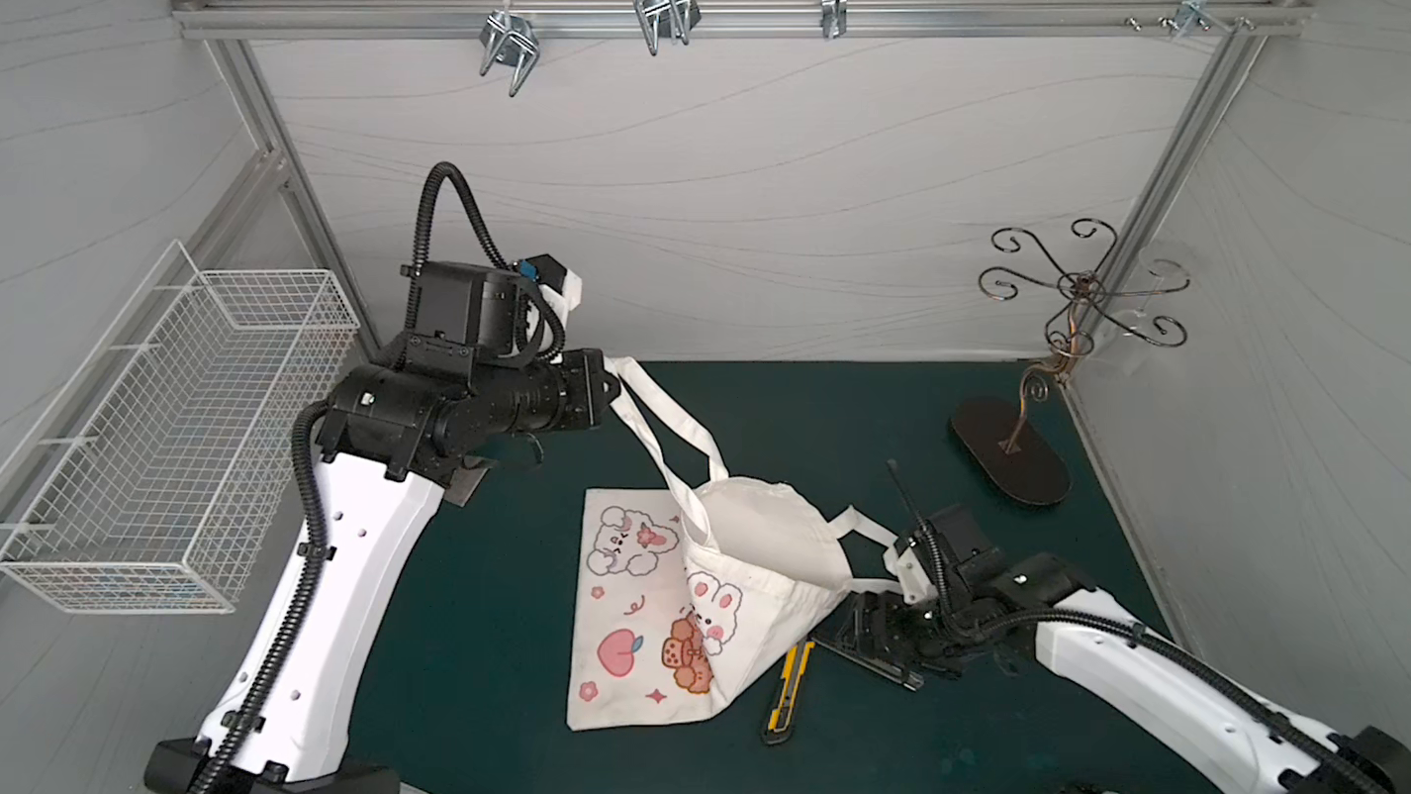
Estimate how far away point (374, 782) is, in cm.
44.7
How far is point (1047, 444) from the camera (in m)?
1.11
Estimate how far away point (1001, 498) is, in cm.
106.2
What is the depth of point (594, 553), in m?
0.99
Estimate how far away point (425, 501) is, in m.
0.45
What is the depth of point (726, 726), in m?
0.85
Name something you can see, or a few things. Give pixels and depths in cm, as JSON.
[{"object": "copper jewelry stand black base", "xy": [987, 431], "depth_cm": 111.4}]
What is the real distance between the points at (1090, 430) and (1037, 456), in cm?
19.0
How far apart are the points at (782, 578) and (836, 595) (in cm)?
9.8
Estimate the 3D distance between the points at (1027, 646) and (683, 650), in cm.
44.3
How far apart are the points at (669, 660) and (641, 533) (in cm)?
19.7
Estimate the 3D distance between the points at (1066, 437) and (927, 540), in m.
0.63
